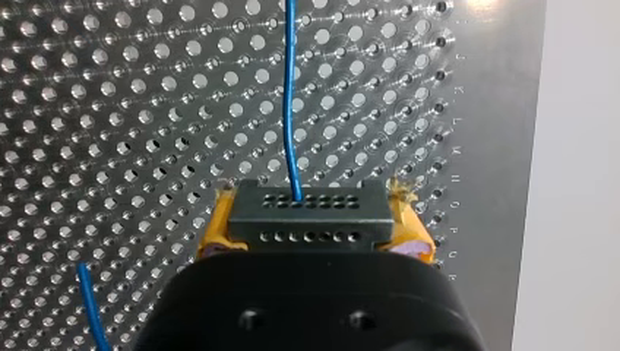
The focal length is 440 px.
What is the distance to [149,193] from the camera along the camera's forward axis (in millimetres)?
313

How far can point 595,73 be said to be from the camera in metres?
0.281

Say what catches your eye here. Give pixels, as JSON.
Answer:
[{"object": "connector", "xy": [307, 212]}]

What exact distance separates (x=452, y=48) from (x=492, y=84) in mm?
34

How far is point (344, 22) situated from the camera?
266 millimetres

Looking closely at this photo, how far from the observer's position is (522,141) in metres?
0.290

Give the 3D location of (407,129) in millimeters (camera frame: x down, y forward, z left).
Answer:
(-34, 290, -65)

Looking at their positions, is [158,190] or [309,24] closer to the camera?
[309,24]

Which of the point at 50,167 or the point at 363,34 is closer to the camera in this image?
the point at 363,34

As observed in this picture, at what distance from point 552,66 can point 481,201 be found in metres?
0.097

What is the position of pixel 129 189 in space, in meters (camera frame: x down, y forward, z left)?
(0.006, 0.312, 0.128)

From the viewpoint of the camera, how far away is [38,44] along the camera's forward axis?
277mm

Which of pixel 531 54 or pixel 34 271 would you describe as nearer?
pixel 531 54

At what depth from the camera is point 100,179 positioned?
312mm

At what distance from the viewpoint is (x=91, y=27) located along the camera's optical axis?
272mm

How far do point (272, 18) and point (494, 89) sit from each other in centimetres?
14.6

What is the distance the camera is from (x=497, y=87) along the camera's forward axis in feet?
0.910

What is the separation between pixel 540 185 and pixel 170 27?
27.0 cm
